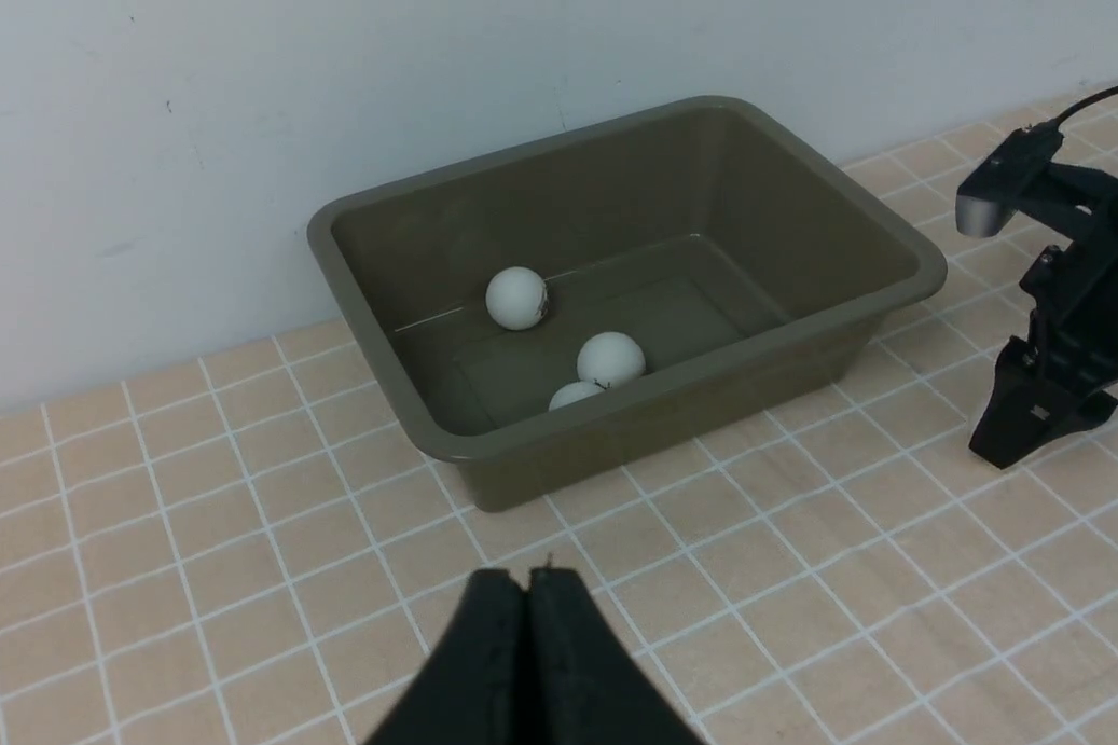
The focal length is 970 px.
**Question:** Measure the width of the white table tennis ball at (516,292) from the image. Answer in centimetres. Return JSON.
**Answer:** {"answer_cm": 3.9}

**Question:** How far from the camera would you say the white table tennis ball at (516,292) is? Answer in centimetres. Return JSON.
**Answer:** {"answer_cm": 60.3}

